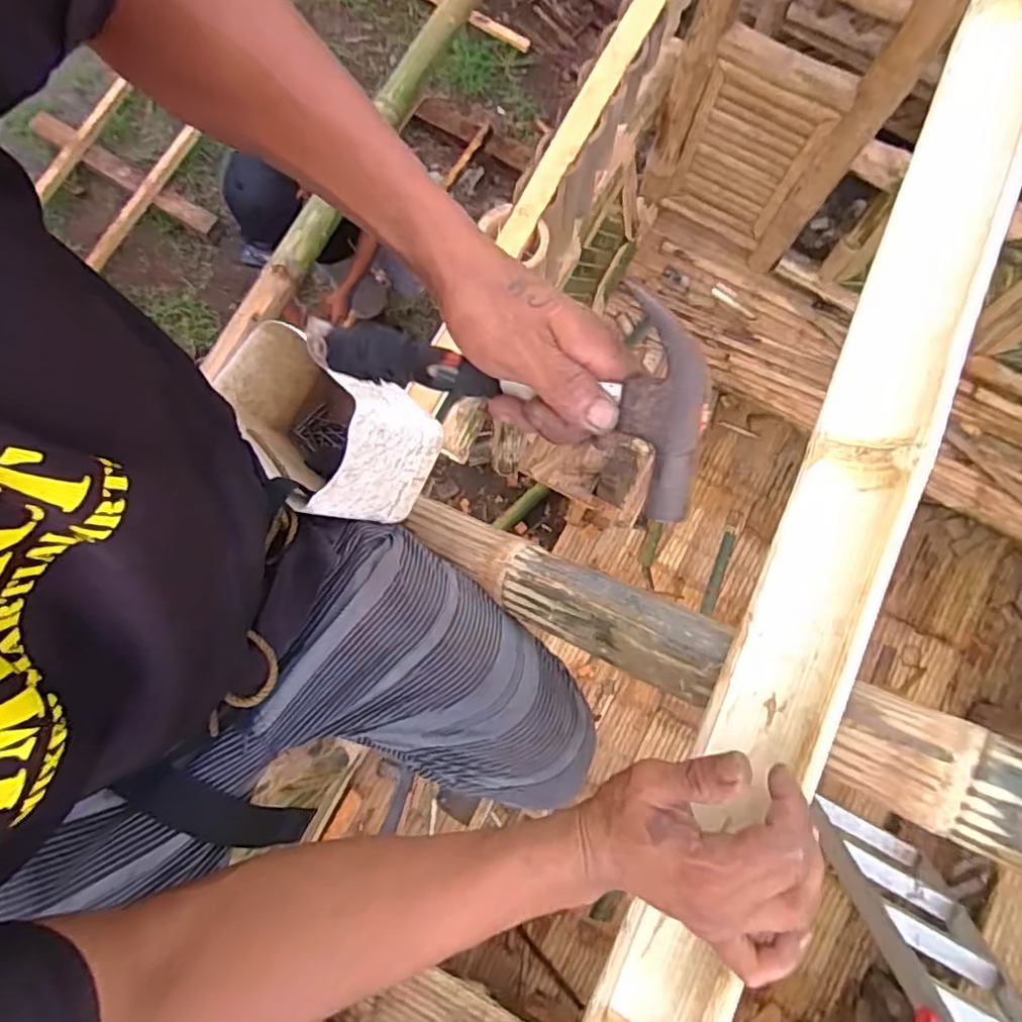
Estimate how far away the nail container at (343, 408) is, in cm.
58.1
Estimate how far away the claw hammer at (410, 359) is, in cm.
34.9
